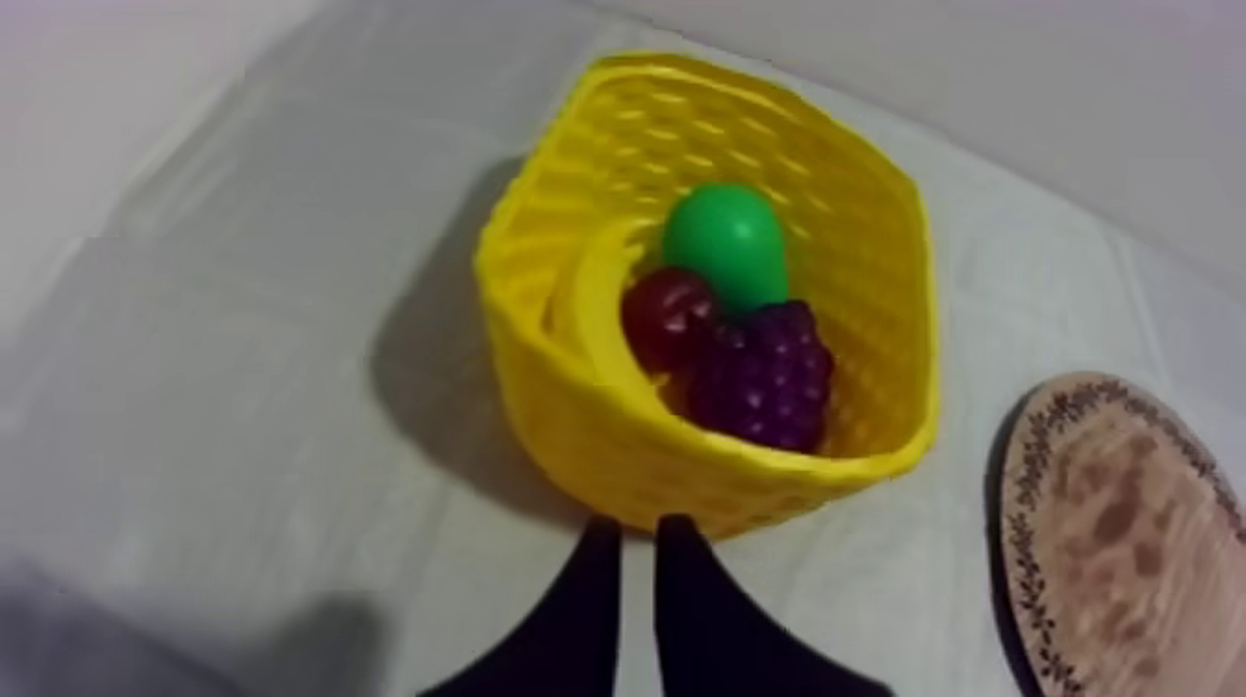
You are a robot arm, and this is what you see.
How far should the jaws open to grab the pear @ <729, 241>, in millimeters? Roughly 66 millimeters.
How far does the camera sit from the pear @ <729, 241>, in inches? 14.3 inches or so.
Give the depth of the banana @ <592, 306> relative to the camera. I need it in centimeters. The banana @ <592, 306> sits about 35.3 centimeters away.
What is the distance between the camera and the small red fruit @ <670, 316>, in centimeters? That's 34.5 centimeters.
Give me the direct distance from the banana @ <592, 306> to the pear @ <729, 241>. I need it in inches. It comes to 3.1 inches.
